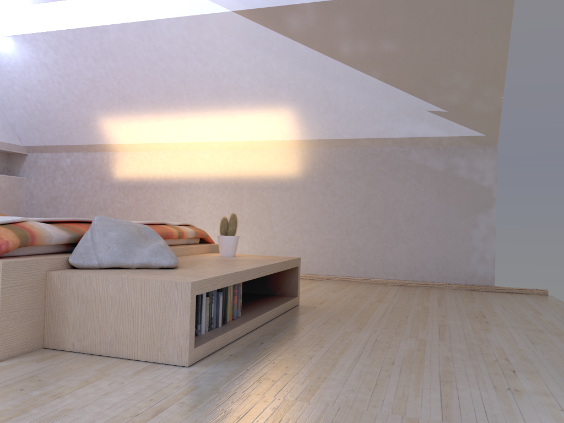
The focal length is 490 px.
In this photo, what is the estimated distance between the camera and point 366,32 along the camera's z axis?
3.76 m

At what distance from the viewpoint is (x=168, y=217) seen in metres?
5.06

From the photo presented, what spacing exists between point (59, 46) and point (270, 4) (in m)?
2.11

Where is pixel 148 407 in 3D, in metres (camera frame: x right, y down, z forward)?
(-0.37, 0.55, 1.37)

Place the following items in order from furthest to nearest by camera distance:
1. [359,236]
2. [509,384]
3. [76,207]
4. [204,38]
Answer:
[76,207] > [359,236] > [204,38] > [509,384]

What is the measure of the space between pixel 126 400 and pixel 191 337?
38cm

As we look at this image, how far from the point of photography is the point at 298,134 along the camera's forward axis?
4.55m

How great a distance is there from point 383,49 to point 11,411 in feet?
11.3

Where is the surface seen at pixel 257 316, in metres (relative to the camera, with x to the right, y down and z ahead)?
(-0.12, 0.52, 2.44)

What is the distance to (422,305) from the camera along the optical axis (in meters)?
3.30

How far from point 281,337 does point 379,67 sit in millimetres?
2545

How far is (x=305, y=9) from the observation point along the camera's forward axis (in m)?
3.76

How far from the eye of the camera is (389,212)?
4.39 m

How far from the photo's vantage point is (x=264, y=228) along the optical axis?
474 cm

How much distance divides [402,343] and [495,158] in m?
2.53

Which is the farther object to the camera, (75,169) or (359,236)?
(75,169)

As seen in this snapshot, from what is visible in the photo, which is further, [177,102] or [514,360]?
[177,102]

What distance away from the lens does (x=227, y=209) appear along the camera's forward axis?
4.86 meters

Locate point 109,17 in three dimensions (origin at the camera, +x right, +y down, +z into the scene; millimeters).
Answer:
(-1489, -1674, 4211)

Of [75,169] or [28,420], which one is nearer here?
[28,420]

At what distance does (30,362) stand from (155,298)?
0.49 m

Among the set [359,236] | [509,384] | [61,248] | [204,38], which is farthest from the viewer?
[359,236]

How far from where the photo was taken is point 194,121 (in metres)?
4.74
